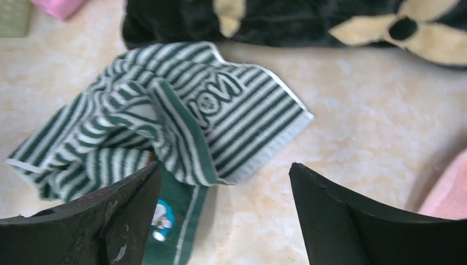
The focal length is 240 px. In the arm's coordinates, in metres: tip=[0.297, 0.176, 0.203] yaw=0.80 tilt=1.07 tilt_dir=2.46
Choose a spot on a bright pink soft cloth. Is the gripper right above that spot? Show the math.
Bright pink soft cloth: pixel (445, 204)
Spot straight below the gripper: (250, 174)
Error right in the picture ≈ 0.227 m
Error up in the picture ≈ -0.034 m
Picture right, in the arm's axes = (cos(yaw), sin(yaw)) = (cos(0.80), sin(0.80)) = (0.697, 0.717)
Picture up, in the arm's axes = (-sin(yaw), cos(yaw)) = (-0.717, 0.697)
Move = error right · picture right + error up · picture up = 0.227 · (0.697, 0.717) + (-0.034) · (-0.717, 0.697) = (0.183, 0.139) m
Target = tip + move = (0.297, 0.176) + (0.183, 0.139) = (0.480, 0.315) m
Length of the move = √(0.183² + 0.139²) = 0.230 m
Lined up (within 0.02 m)? 0.230 ≥ 0.02, so no
